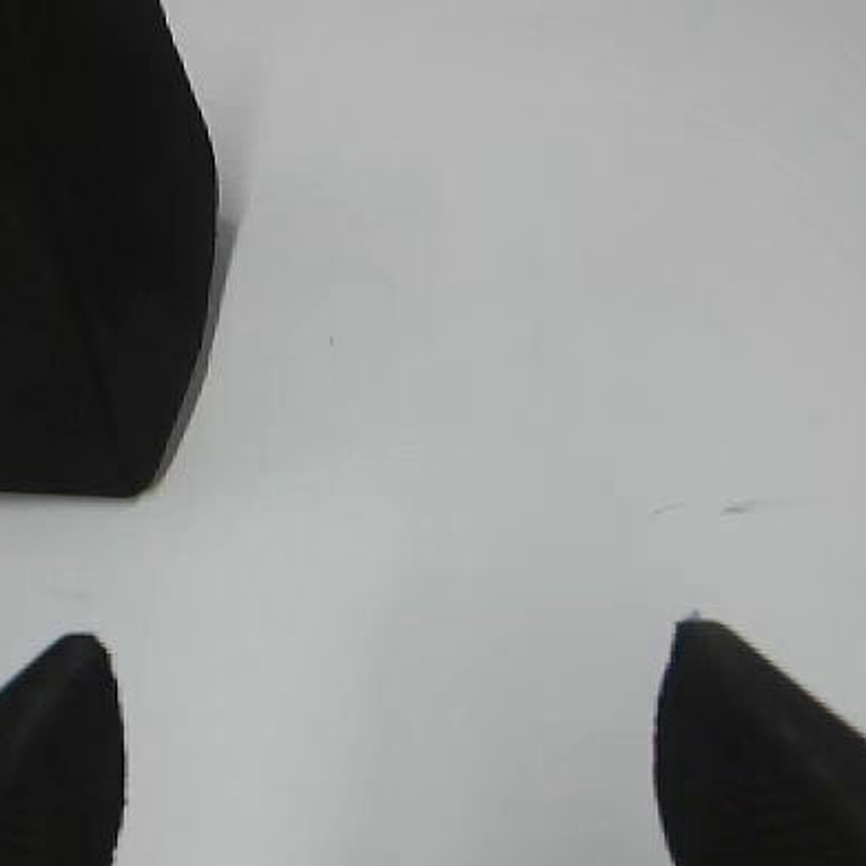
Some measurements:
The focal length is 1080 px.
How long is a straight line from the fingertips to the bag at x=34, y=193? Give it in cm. about 23.0 centimetres
